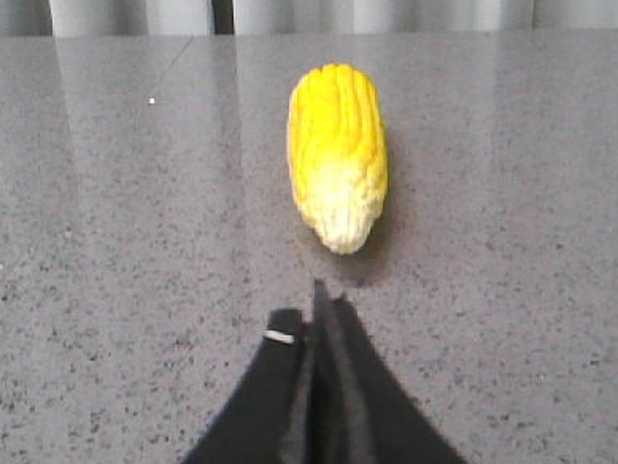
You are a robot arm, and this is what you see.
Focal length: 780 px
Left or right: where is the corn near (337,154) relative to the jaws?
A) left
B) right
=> B)
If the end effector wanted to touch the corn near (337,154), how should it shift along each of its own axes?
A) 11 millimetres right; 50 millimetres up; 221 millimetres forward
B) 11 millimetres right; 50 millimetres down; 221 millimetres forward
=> B)
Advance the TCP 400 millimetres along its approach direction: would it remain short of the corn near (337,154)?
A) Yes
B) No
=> B)
